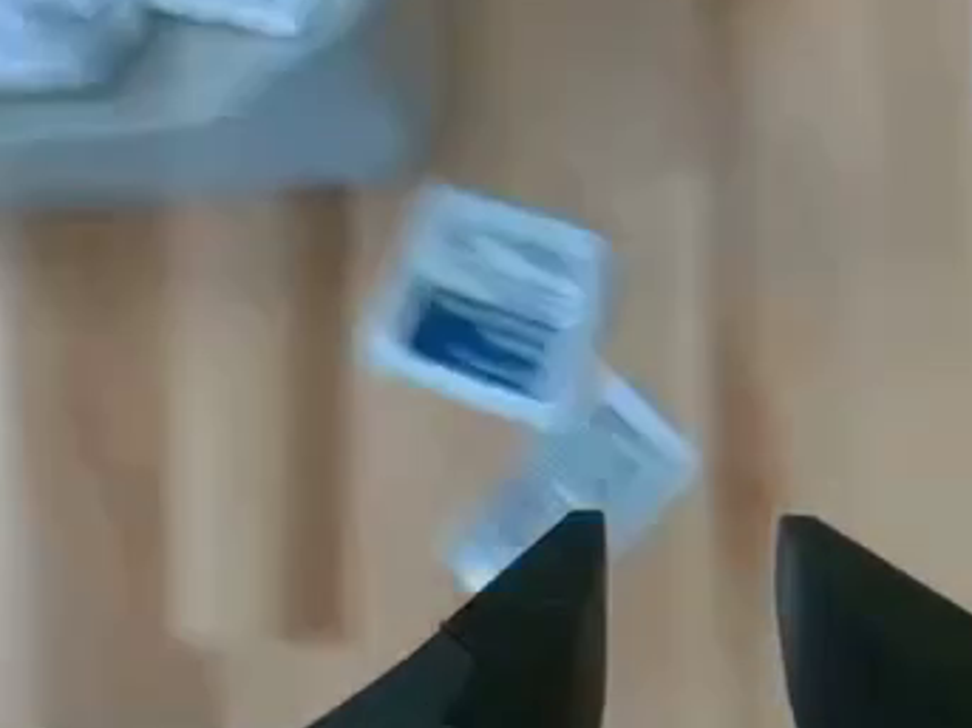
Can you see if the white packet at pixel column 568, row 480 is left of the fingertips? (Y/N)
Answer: Y
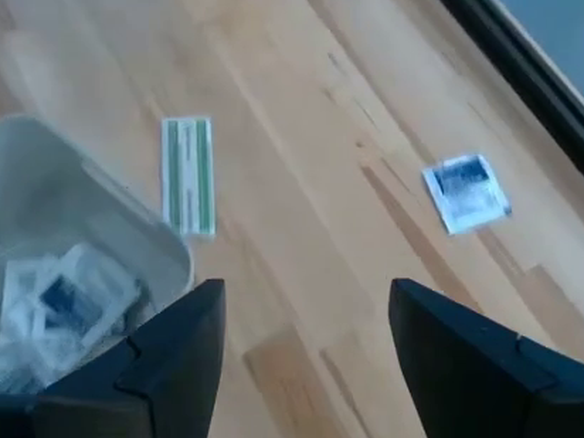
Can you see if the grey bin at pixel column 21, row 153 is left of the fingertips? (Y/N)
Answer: Y
